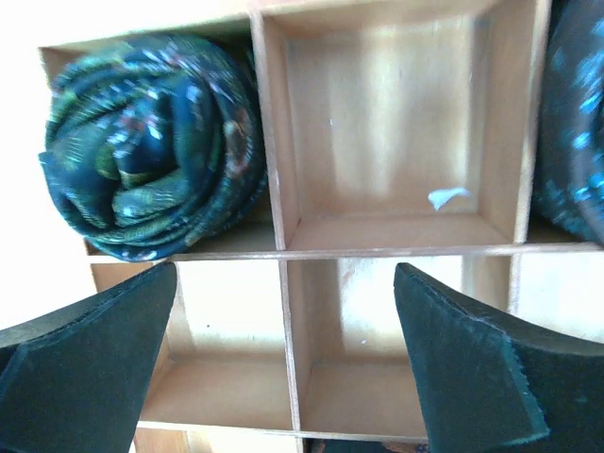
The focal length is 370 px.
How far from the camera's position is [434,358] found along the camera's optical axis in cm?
10.7

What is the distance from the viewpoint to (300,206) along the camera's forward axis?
17.2 cm

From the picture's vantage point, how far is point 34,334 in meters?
0.078

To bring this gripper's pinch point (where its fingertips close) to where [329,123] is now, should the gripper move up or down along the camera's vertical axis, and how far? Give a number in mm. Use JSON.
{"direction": "up", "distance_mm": 64}

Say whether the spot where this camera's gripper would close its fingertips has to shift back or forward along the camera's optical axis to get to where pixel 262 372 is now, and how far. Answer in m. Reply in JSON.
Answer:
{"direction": "forward", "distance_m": 0.044}

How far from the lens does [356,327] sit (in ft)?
0.620

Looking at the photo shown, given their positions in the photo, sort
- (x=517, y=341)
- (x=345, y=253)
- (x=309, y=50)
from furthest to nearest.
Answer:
1. (x=309, y=50)
2. (x=345, y=253)
3. (x=517, y=341)

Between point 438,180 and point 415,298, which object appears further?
point 438,180

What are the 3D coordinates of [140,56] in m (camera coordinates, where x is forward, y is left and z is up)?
(0.117, 0.051, 0.054)

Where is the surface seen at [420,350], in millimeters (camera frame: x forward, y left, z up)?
(119, -39, -41)

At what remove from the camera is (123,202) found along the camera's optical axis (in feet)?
0.399

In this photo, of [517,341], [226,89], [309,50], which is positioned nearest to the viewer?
[517,341]

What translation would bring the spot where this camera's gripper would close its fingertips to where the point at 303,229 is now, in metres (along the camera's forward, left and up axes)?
(0.010, -0.008, 0.017)

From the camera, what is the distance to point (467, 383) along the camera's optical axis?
0.086 meters

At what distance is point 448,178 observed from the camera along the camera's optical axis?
16.0 centimetres

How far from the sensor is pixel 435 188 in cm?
16.2

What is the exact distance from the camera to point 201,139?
11.4 cm

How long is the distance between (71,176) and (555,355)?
136 mm

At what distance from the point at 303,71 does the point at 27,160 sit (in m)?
0.158

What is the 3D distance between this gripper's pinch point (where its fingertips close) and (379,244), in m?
0.040

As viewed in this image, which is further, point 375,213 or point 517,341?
point 375,213

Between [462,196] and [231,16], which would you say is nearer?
[231,16]

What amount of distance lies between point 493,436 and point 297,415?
0.100 m

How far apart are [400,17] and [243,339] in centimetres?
17.0

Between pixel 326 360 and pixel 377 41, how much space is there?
15.5cm

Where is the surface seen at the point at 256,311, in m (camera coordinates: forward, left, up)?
(0.195, 0.023, -0.047)
